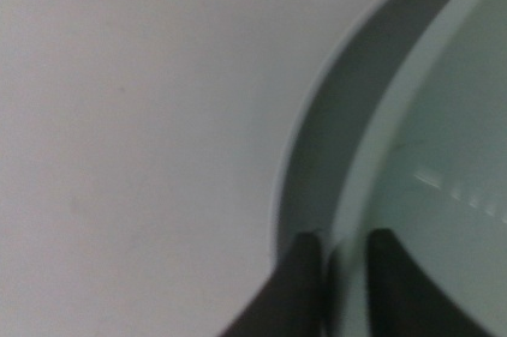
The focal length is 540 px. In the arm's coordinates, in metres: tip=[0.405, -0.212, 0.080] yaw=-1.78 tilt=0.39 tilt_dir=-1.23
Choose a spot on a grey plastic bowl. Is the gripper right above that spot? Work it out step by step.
Grey plastic bowl: pixel (341, 122)
Where the gripper would land: (282, 204)
Gap right in the image ≈ 0.020 m
Gap up in the image ≈ 0.025 m
Image right, in the arm's axes = (cos(yaw), sin(yaw)) = (cos(-1.78), sin(-1.78)) = (-0.208, -0.978)
Image up, in the arm's axes = (-sin(yaw), cos(yaw)) = (0.978, -0.208)
Move = gap right · image right + gap up · image up = 0.020 · (-0.208, -0.978) + 0.025 · (0.978, -0.208) = (0.020, -0.025) m
Goal = tip + move = (0.405, -0.212) + (0.020, -0.025) = (0.425, -0.237) m
Distance to move = √(0.020² + (-0.025)²) = 0.032 m
Lined up (within 0.02 m)? 0.032 ≥ 0.02, so no
